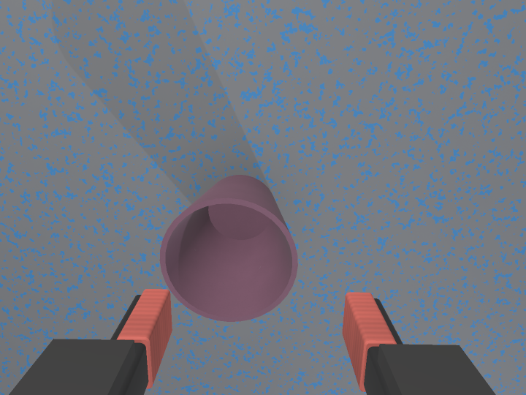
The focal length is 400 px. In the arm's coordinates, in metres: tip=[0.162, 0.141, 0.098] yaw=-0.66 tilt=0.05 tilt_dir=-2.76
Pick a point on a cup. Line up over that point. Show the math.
Cup: at (230, 252)
Where the gripper would land: (264, 197)
Error right in the image: about -0.023 m
Error up in the image: about -0.045 m
Image right, in the arm's axes = (cos(yaw), sin(yaw)) = (cos(-0.66), sin(-0.66)) = (0.790, -0.613)
Image up, in the arm's axes = (-sin(yaw), cos(yaw)) = (0.613, 0.790)
Move = error right * image right + error up * image up = -0.023 * (0.790, -0.613) + (-0.045) * (0.613, 0.790) = (-0.046, -0.021) m
New position = tip + move = (0.162, 0.141) + (-0.046, -0.021) = (0.116, 0.120) m
Distance to move = sqrt((-0.046)^2 + (-0.021)^2) = 0.051 m
Already lined up (within 0.02 m)? 0.051 >= 0.02, so no
